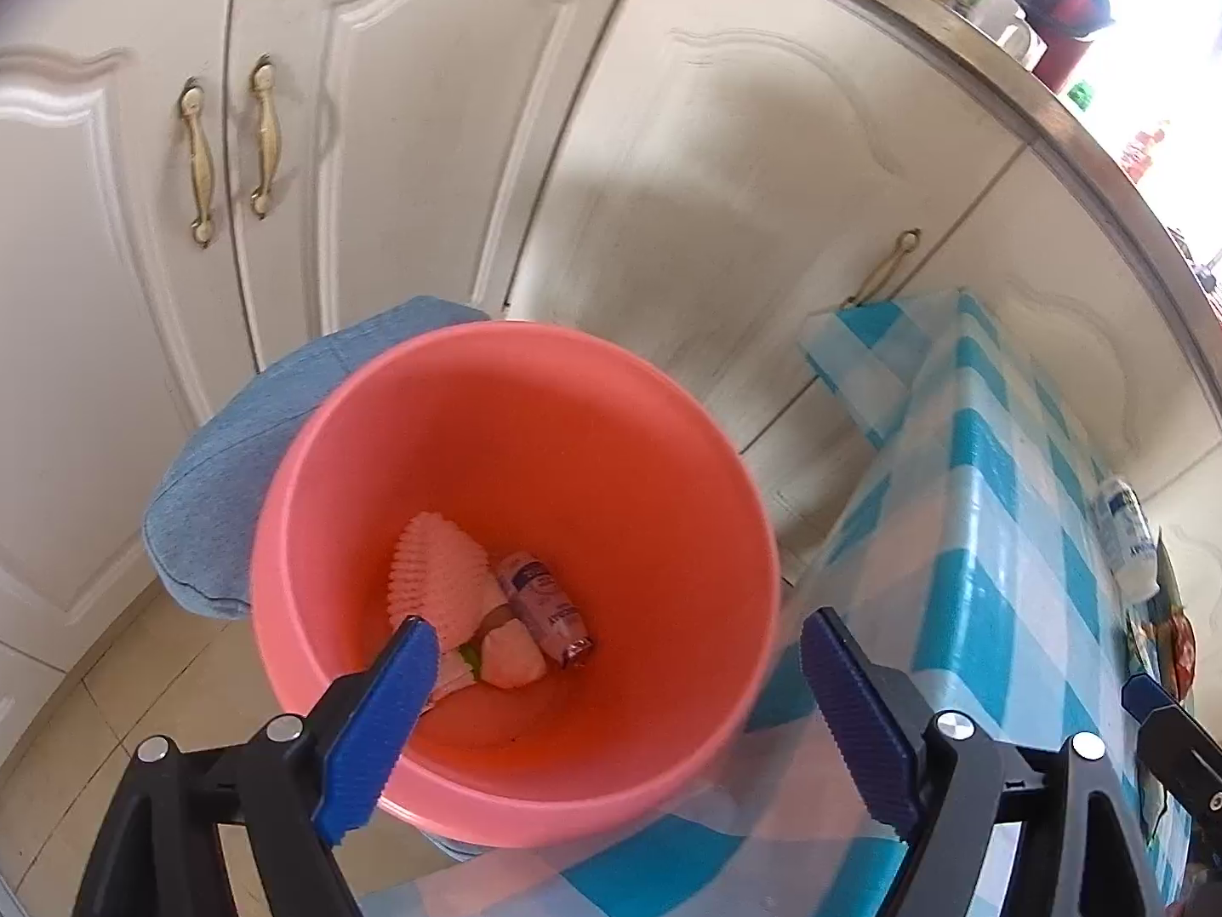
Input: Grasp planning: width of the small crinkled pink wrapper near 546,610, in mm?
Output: 40mm
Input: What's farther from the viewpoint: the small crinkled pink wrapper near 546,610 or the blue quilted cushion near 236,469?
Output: the small crinkled pink wrapper
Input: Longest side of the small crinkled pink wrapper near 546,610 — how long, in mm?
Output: 96mm
